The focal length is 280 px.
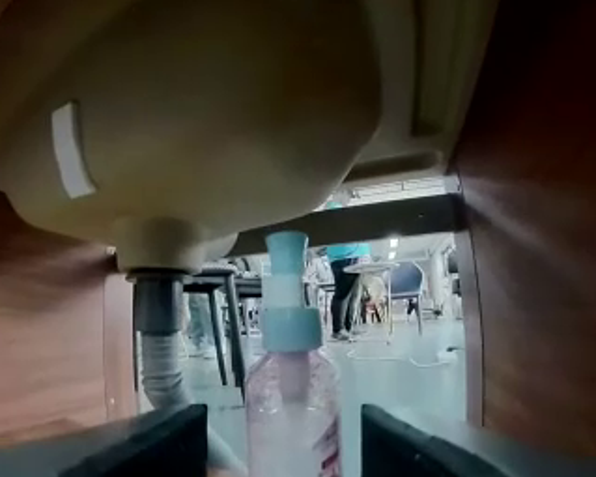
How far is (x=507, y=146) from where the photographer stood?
0.573 feet

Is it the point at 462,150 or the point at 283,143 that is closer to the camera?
the point at 283,143

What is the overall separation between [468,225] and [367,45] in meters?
0.218

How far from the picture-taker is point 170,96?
5.31 inches

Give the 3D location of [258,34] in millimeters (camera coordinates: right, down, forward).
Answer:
(-18, -101, 124)

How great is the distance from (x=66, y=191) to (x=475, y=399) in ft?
1.412

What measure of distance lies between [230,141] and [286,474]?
0.538 ft

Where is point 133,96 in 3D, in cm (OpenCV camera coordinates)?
(-9.0, -8.1, 13.5)

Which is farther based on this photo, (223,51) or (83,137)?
(83,137)

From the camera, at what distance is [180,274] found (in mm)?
218

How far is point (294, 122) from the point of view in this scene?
0.160 meters

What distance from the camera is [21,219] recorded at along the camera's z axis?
0.305 meters

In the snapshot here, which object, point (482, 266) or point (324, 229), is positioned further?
point (324, 229)

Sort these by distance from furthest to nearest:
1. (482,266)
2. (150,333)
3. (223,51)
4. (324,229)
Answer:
1. (324,229)
2. (482,266)
3. (150,333)
4. (223,51)

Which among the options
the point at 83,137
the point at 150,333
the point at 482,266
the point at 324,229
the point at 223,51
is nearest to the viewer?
the point at 223,51

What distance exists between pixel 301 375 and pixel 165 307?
0.500 feet

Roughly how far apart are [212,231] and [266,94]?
12.8cm

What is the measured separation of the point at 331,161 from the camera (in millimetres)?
210

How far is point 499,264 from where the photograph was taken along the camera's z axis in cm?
21.2

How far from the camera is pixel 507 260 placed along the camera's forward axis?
0.642ft

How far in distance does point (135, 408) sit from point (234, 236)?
0.418 m

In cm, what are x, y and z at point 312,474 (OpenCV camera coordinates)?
(0.7, 8.7, 8.4)

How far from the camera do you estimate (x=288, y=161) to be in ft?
0.590
